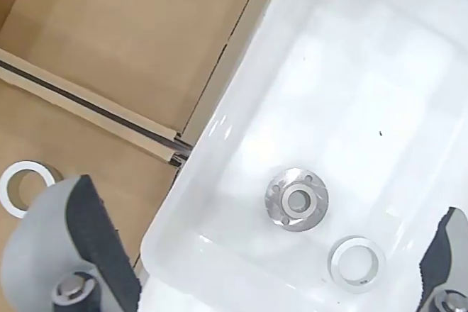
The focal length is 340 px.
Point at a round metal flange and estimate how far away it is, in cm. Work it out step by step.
Position in the image: (296, 201)
Endpoints: (269, 184), (324, 216)
Span in pixels = sqrt((324 - 269)^2 + (216 - 184)^2) = 64 px
Actual span ≈ 5.6 cm
Distance = focal length * actual span / span in pixels = 340 * 5.6 / 64 = 29.7 cm
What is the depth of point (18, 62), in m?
0.23
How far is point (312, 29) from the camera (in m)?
0.31
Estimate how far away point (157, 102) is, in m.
0.30
